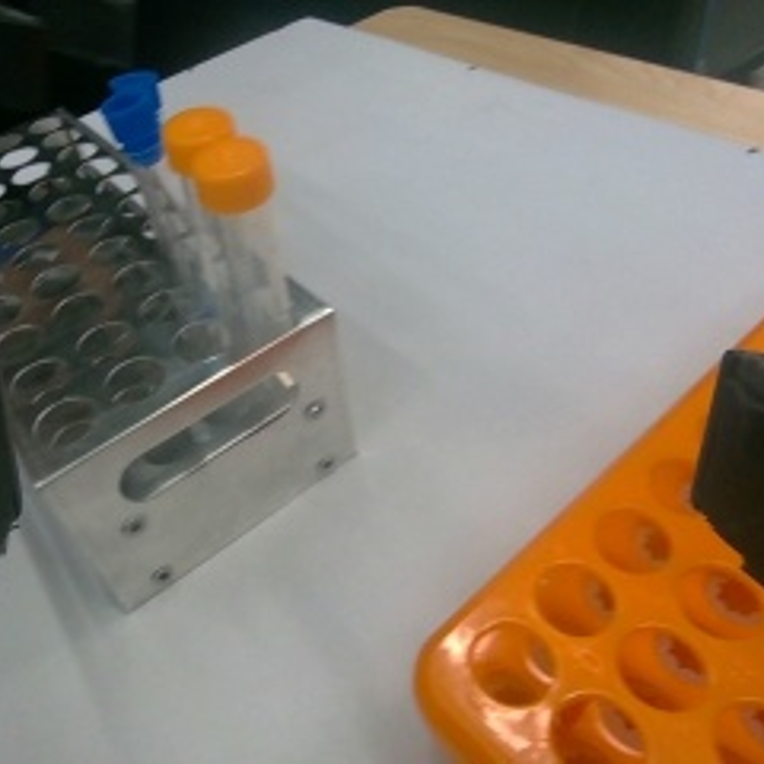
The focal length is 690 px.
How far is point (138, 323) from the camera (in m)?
0.227
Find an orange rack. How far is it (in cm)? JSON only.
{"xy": [622, 657], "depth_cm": 15.4}
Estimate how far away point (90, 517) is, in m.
0.203
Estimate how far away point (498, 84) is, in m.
0.463
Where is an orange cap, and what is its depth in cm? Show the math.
Location: (233, 167)
Endpoints: (192, 175), (272, 175)
Size in pixels = 272 − 192 = 80 px
Real size ≈ 2.0 cm
Distance from the camera = focal length × real size ÷ size in pixels = 690 × 2.0 ÷ 80 = 17.2 cm
